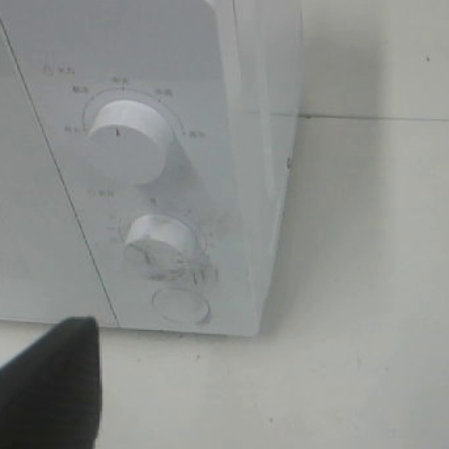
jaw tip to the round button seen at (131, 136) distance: 190 millimetres
